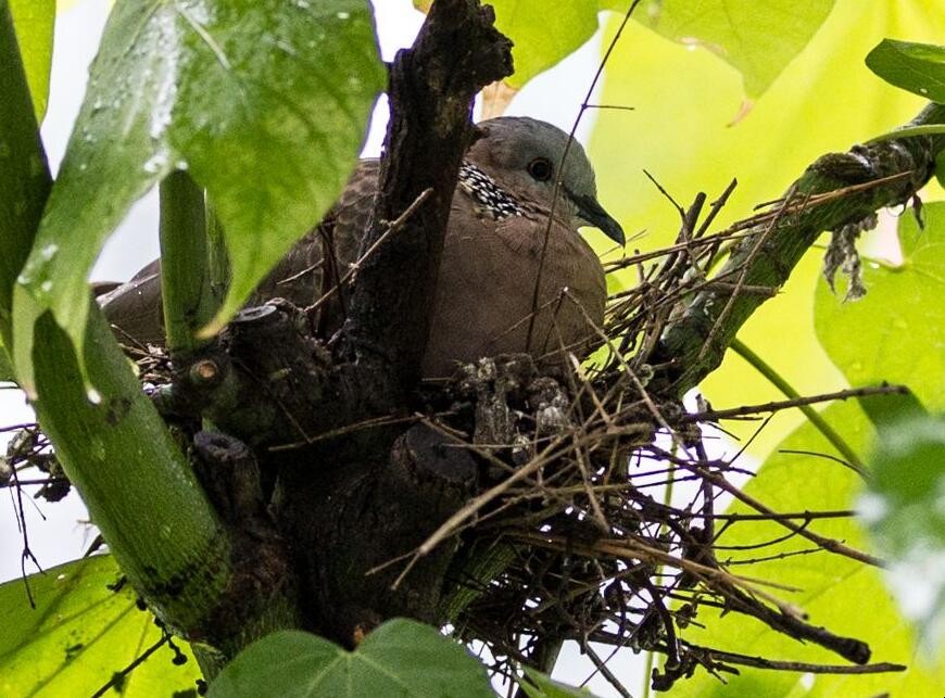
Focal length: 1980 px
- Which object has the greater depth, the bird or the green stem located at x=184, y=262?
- The bird
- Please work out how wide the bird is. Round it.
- About 9 cm
